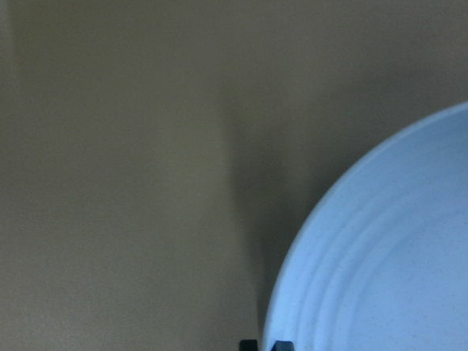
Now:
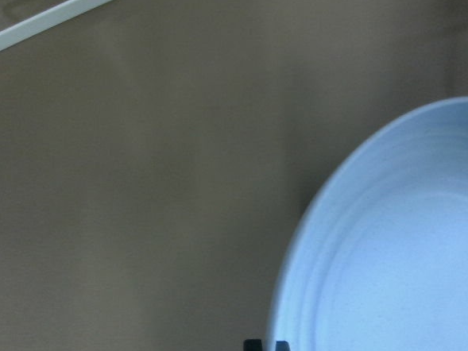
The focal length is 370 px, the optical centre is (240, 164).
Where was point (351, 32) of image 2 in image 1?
out of view
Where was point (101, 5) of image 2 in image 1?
out of view
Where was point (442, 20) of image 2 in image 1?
out of view
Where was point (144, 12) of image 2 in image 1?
out of view
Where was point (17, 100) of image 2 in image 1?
out of view
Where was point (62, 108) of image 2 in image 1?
out of view
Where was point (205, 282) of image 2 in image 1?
out of view
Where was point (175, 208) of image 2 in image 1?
out of view
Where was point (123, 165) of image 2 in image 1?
out of view
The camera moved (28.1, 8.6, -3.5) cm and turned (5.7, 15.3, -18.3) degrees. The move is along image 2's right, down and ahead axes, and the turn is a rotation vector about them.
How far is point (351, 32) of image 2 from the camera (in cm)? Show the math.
In image 1: out of view, so can't triangulate
Estimated depth ≈ 32.0 cm
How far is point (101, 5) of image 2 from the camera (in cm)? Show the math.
In image 1: out of view, so can't triangulate
Estimated depth ≈ 26.4 cm
